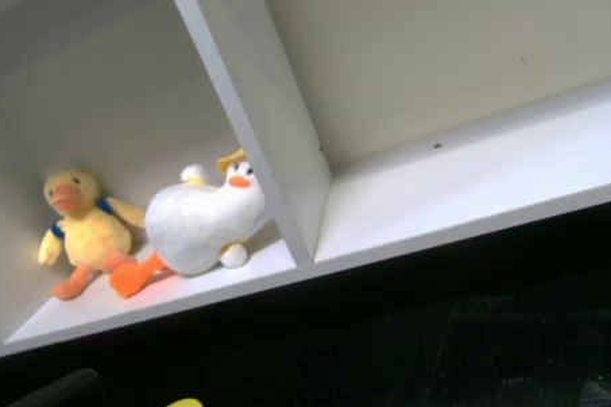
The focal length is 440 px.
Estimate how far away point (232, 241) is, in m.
0.354
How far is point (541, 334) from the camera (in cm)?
29.8
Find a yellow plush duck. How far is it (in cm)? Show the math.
Location: (89, 229)
Edges: (46, 233), (130, 241)
Apparent size = sqrt((130 - 46)^2 + (241 - 233)^2) = 84 px
Actual size: about 8.6 cm
Depth = focal length * actual size / apparent size = 440 * 8.6 / 84 = 45.0 cm
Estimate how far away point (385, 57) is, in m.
0.427
